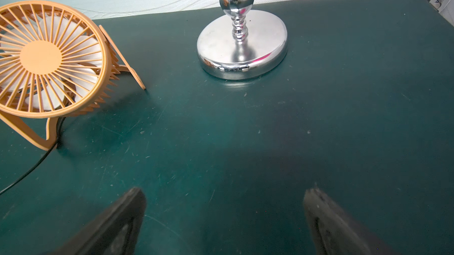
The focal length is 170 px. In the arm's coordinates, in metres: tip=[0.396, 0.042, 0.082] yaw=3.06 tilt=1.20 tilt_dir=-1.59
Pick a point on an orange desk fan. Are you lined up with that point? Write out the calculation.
Orange desk fan: pixel (40, 59)
Where the gripper would land if it went straight down: (232, 222)
Offset right in the picture ≈ -0.210 m
Offset up in the picture ≈ 0.138 m
Picture right, in the arm's axes = (cos(yaw), sin(yaw)) = (cos(3.06), sin(3.06)) = (-0.997, 0.082)
Picture up, in the arm's axes = (-sin(yaw), cos(yaw)) = (-0.082, -0.997)
Move = offset right × picture right + offset up × picture up = -0.210 × (-0.997, 0.082) + 0.138 × (-0.082, -0.997) = (0.198, -0.155) m
New position = tip + move = (0.396, 0.042) + (0.198, -0.155) = (0.594, -0.113) m
Length of the move = √(0.198² + (-0.155)²) = 0.251 m
Lined up (within 0.02 m)? 0.251 ≥ 0.02, so no
